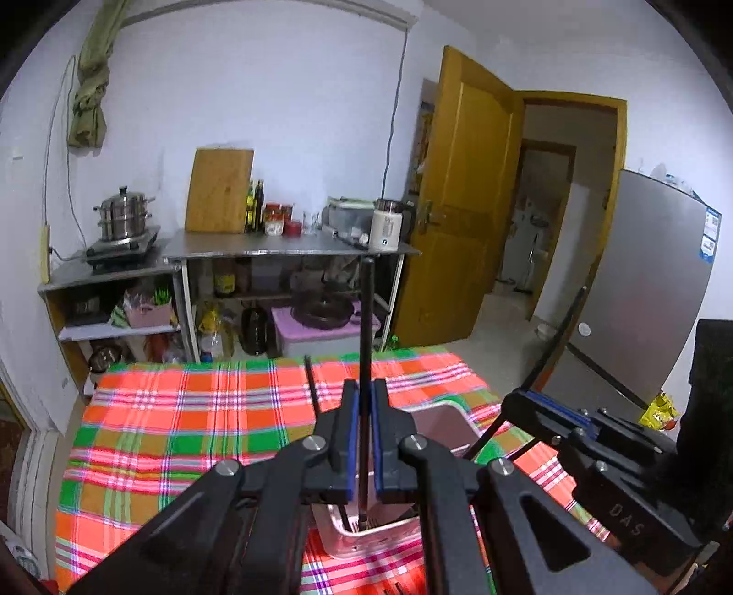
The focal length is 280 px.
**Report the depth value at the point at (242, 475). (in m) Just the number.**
0.06

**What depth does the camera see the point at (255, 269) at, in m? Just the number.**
1.39

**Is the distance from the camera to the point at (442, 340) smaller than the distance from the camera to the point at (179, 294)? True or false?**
false

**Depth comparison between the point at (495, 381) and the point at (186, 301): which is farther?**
point at (495, 381)

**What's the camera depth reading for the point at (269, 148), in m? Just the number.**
1.23

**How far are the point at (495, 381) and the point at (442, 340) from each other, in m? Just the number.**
0.50

